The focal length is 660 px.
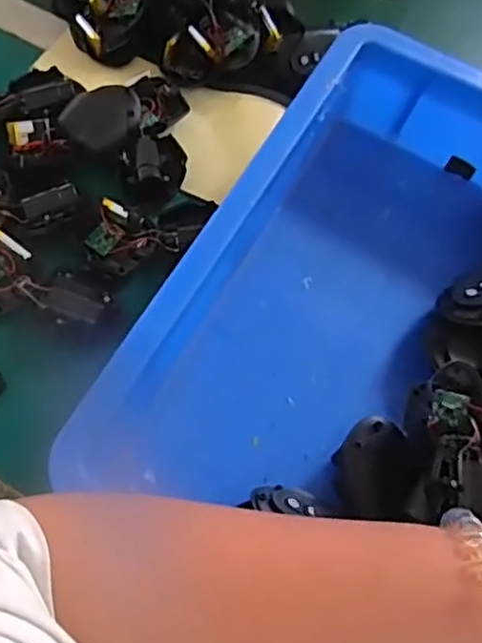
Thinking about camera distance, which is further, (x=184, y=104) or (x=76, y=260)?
(x=184, y=104)

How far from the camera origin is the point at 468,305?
0.432 m

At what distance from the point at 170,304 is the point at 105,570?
0.522 feet

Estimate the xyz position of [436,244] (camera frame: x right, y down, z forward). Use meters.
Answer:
(0.138, -0.057, 0.502)

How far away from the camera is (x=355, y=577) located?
261 mm

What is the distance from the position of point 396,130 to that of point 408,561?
1.140 ft

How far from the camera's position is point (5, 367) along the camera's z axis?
41.1cm

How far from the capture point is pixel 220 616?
0.257 metres

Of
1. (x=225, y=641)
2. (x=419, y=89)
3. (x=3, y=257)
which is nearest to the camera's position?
(x=225, y=641)

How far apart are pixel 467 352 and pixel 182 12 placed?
0.331 m

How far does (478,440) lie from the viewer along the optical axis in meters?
0.376

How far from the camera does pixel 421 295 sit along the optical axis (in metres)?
0.482

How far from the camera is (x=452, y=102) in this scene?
477 millimetres

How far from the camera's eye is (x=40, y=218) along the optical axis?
43.5 centimetres

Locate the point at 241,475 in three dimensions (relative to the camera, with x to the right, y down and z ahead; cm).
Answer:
(-0.1, 9.1, 40.8)

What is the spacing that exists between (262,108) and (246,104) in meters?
0.013

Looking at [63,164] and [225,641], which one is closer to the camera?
[225,641]

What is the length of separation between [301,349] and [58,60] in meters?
0.306

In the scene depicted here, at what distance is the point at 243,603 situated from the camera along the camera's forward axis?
0.260m

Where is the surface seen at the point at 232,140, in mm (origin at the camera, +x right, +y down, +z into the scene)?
(-8, -139, 505)

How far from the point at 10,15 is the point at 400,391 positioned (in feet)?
1.426

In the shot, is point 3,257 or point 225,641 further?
point 3,257

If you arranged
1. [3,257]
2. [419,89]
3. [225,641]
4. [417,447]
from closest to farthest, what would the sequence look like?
[225,641] → [417,447] → [3,257] → [419,89]
